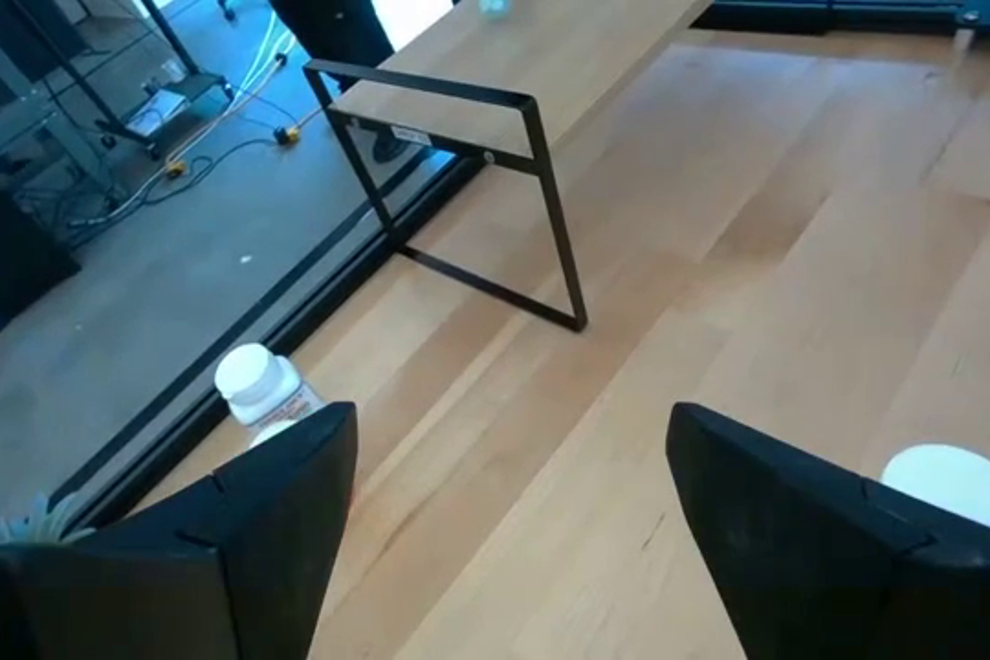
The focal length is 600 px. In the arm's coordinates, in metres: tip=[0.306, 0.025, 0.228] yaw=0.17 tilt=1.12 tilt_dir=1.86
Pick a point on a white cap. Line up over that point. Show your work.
White cap: pixel (956, 494)
Going straight down, the gripper lands: below the image
Offset right in the image: about 0.153 m
Offset up in the image: about 0.054 m
Image right, in the arm's axes = (cos(yaw), sin(yaw)) = (cos(0.17), sin(0.17)) = (0.986, 0.169)
Image up, in the arm's axes = (-sin(yaw), cos(yaw)) = (-0.169, 0.986)
Move = offset right * image right + offset up * image up = 0.153 * (0.986, 0.169) + 0.054 * (-0.169, 0.986) = (0.142, 0.079) m
Goal = tip + move = (0.306, 0.025) + (0.142, 0.079) = (0.448, 0.104) m
Length of the move = sqrt(0.142^2 + 0.079^2) = 0.162 m
Lined up before moving (within 0.02 m)? 0.162 >= 0.02, so no
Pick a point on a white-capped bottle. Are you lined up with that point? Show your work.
White-capped bottle: pixel (263, 389)
Going straight down, the gripper lands: below the image
Offset right in the image: about -0.182 m
Offset up in the image: about 0.175 m
Image right, in the arm's axes = (cos(yaw), sin(yaw)) = (cos(0.17), sin(0.17)) = (0.986, 0.169)
Image up, in the arm's axes = (-sin(yaw), cos(yaw)) = (-0.169, 0.986)
Move = offset right * image right + offset up * image up = -0.182 * (0.986, 0.169) + 0.175 * (-0.169, 0.986) = (-0.209, 0.142) m
Goal = tip + move = (0.306, 0.025) + (-0.209, 0.142) = (0.097, 0.167) m
Length of the move = sqrt((-0.209)^2 + 0.142^2) = 0.253 m
Lined up (within 0.02 m)? 0.253 >= 0.02, so no
